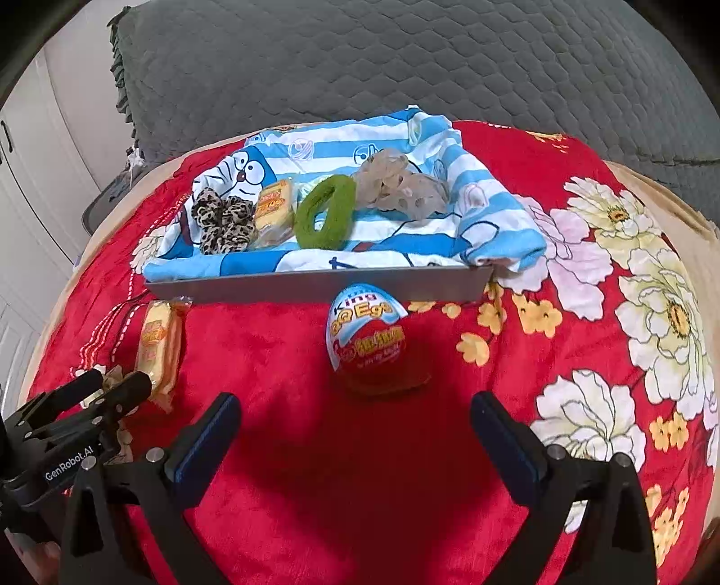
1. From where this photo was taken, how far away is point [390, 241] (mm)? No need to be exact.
226
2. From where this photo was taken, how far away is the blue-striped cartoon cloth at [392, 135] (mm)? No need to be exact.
289
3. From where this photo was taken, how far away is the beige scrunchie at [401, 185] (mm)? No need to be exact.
202
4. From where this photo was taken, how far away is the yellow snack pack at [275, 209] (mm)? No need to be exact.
235
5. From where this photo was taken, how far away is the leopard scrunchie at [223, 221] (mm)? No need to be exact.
244
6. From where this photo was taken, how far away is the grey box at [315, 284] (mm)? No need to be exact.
189
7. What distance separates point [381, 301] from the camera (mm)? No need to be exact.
157
